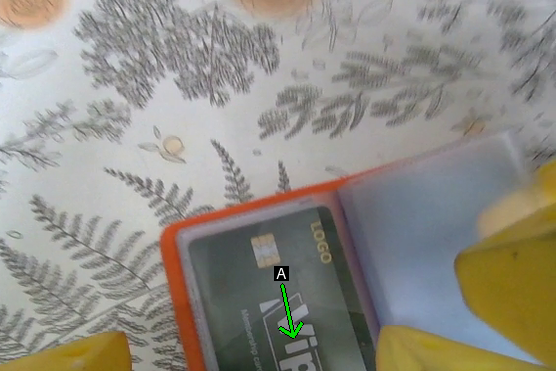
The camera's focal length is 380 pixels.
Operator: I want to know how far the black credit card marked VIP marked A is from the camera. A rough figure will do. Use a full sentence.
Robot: The camera is separated from the black credit card marked VIP marked A by 0.13 metres.
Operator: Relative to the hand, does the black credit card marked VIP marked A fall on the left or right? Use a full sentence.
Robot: Relative to the gripper, the black credit card marked VIP marked A is on the right.
